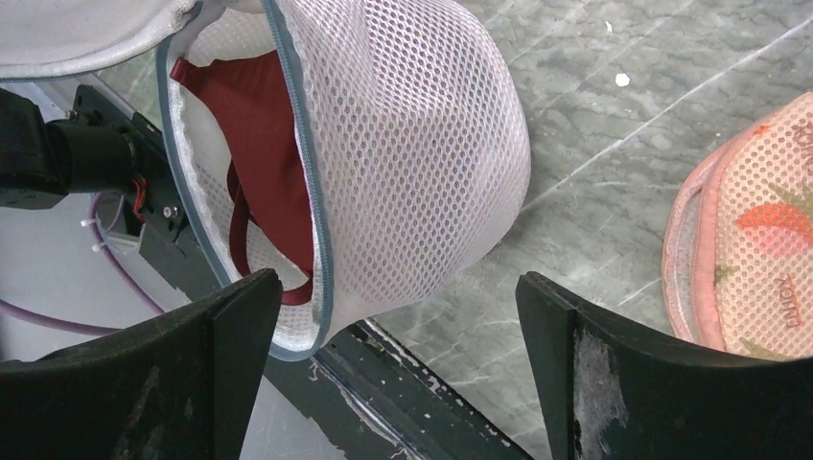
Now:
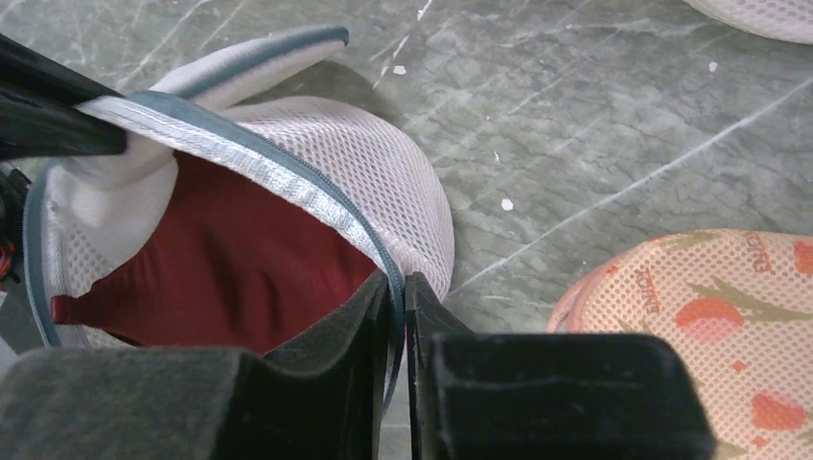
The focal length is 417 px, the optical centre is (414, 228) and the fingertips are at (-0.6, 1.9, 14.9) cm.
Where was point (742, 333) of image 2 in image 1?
out of view
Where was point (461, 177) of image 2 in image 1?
[567, 56]
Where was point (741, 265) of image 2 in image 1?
out of view
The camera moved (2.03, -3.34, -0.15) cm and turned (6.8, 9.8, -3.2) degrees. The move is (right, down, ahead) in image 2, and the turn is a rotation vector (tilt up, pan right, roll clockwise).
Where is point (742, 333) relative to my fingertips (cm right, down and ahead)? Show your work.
Same point in image 1: out of view, so can't triangulate
Depth ≈ 19.4 cm
Right of the camera ≈ 15.5 cm
Down from the camera ≈ 5.0 cm
Offset = (right, down, depth) - fingertips = (15.5, 5.0, 19.4) - (-0.6, 1.9, 14.9) = (16.1, 3.1, 4.5) cm
If I closed now, would that point be between the fingertips? no
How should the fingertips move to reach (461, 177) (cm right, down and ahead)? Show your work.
Same point in image 1: (567, 56)
Lens distortion: small
Without the rotation = (567, 56) rotated by (-6.8, -9.8, 3.2) degrees = (493, 124)
Shift in y = 124 - 177 = -53 px
Pixels from centre = 124 - 228 = -104 px
Depth = (focal length * move down - pixels from centre * move ahead) / shift = (417 * (-3.34) - (-104) * (-0.15)) / (-53) = (-1392.78 - 15.6) / (-53) = -1408.38 / (-53) = 26.6 cm
Right of the camera = (x - centre x) * depth / focal length = (461 - 414) * 26.6 / 417 = 3.0 cm
Down from the camera = (y - centre y) * depth / focal length = (177 - 228) * 26.6 / 417 = -3.3 cm
Offset = (right, down, depth) - fingertips = (3.0, -3.3, 26.6) - (-0.6, 1.9, 14.9) = (3.6, -5.2, 11.7) cm
If I closed now, would that point be between the fingertips? no
